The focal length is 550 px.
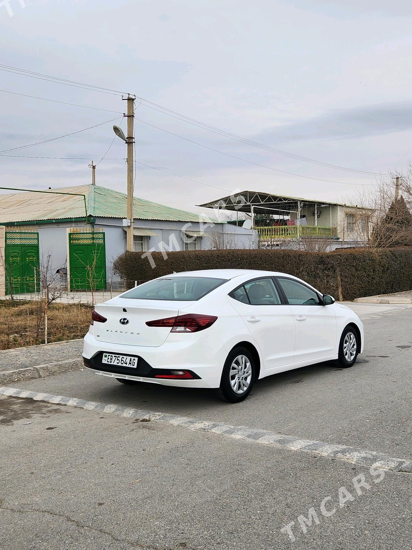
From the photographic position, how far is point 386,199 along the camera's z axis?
35.0 meters

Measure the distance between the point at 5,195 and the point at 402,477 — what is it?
37303mm

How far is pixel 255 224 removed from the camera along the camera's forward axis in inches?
1916

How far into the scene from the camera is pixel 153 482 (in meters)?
3.98

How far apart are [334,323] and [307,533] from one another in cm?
488

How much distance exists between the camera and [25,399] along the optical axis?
6574mm

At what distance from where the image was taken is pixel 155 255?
23.0 metres

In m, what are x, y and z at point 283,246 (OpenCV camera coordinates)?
(4.21, -1.57, 30.25)

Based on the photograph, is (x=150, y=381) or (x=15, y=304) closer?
(x=150, y=381)

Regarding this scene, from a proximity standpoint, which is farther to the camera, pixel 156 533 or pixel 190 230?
pixel 190 230

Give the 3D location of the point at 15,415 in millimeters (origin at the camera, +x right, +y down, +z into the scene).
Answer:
(-2019, 1492, 5863)

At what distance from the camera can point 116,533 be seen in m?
3.25

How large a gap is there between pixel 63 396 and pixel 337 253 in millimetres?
14765

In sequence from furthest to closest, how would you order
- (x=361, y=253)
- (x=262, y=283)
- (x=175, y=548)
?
1. (x=361, y=253)
2. (x=262, y=283)
3. (x=175, y=548)

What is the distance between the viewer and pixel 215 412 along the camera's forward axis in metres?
5.85

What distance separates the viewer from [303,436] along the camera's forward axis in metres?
4.99

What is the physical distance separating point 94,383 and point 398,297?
51.2ft

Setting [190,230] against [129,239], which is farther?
[190,230]

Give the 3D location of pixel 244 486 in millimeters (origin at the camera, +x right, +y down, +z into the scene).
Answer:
(268, 1487, 3891)

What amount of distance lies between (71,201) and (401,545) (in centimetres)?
2888

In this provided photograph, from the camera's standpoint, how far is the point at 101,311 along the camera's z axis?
21.1 feet

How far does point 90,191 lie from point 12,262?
11.0 metres

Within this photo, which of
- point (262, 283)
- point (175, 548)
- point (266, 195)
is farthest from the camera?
point (266, 195)
